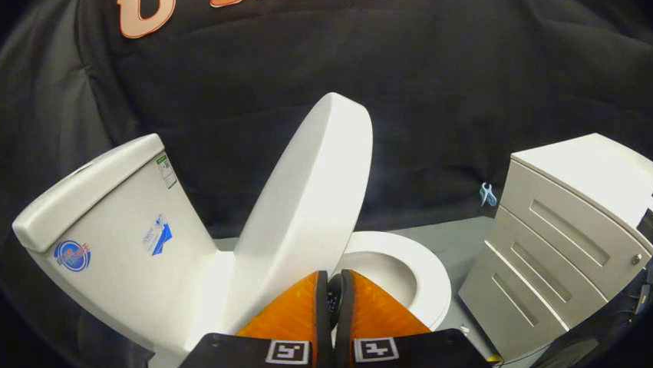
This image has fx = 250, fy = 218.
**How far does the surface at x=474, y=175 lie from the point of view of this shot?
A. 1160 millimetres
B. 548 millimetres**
A

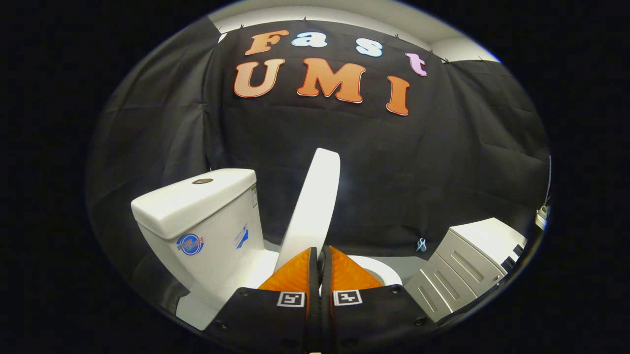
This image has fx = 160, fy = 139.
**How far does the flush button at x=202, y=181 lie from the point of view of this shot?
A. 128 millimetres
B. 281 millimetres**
B

